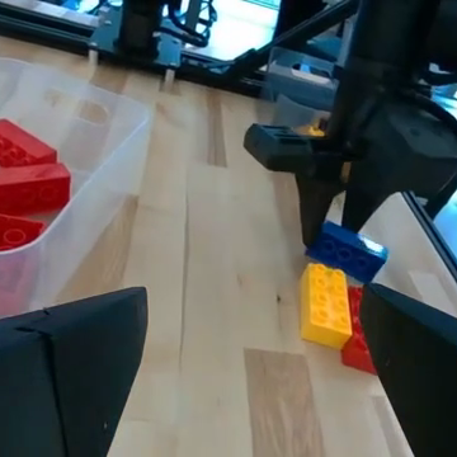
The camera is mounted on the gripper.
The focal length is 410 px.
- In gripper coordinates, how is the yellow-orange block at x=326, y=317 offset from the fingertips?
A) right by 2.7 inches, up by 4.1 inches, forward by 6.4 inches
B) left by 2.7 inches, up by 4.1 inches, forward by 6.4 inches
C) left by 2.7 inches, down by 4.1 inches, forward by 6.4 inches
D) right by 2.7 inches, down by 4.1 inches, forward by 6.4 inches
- D
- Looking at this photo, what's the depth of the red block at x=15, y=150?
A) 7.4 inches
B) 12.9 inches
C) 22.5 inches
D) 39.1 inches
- B
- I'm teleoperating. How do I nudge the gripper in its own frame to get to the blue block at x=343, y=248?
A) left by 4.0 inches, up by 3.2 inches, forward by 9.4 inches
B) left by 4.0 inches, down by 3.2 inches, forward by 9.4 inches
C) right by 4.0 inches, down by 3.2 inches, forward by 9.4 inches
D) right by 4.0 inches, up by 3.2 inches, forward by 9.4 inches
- C
